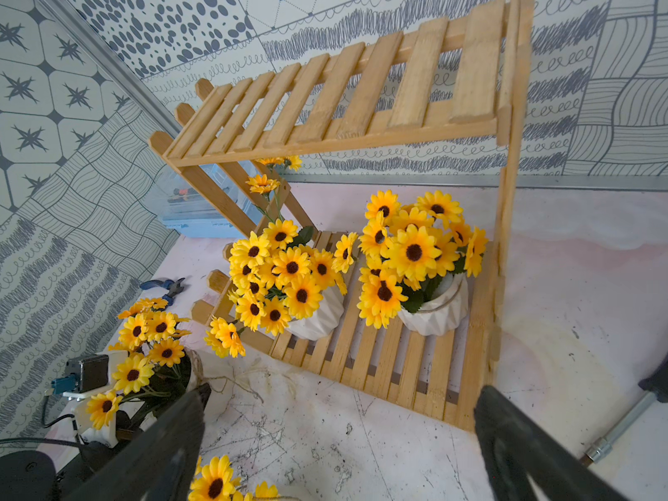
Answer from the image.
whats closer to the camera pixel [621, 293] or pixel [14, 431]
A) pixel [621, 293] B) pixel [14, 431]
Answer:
A)
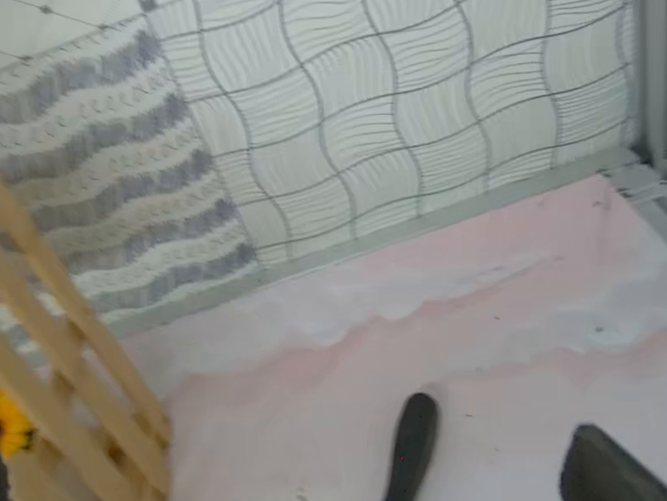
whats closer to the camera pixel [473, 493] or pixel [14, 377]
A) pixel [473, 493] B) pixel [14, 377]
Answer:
B)
